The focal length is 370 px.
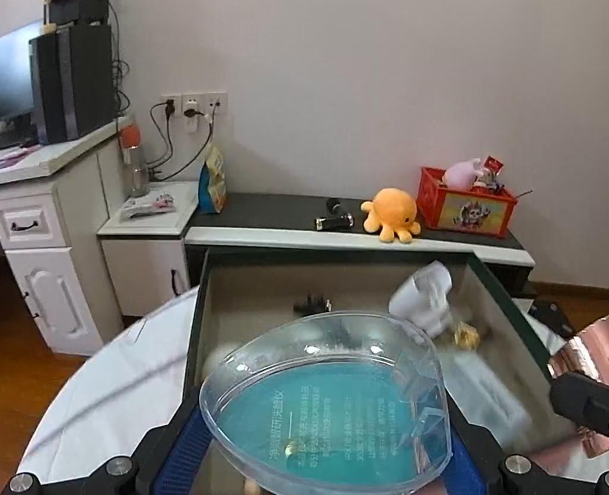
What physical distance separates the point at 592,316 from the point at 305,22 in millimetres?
1925

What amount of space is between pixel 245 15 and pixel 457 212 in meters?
0.996

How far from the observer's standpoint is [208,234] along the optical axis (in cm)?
109.6

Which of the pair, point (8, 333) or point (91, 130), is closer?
point (91, 130)

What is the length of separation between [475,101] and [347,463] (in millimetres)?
1413

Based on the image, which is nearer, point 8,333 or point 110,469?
point 110,469

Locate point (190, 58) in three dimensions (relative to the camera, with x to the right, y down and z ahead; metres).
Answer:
(-0.397, -0.676, 1.123)

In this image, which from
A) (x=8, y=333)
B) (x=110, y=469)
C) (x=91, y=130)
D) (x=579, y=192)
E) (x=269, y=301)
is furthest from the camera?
(x=579, y=192)

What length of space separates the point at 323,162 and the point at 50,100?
97.5cm

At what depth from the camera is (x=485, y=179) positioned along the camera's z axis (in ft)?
4.240

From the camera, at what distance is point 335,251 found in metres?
0.350

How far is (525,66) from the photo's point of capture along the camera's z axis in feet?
3.603

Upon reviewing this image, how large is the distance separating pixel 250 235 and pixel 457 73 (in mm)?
936

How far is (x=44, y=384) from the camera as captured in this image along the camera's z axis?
0.985m

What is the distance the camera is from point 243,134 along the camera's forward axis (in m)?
1.271

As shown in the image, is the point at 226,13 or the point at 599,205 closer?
the point at 226,13

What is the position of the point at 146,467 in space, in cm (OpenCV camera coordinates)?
(-3.6, 4.7, 6.4)

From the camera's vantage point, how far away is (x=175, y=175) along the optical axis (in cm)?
133.3

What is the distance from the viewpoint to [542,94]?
1.144m

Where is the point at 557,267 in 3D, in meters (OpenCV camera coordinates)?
(1.293, 0.059, 1.547)

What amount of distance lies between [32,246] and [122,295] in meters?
0.392

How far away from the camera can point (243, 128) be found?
4.142 ft

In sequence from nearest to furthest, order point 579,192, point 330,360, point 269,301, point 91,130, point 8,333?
point 330,360
point 269,301
point 91,130
point 8,333
point 579,192
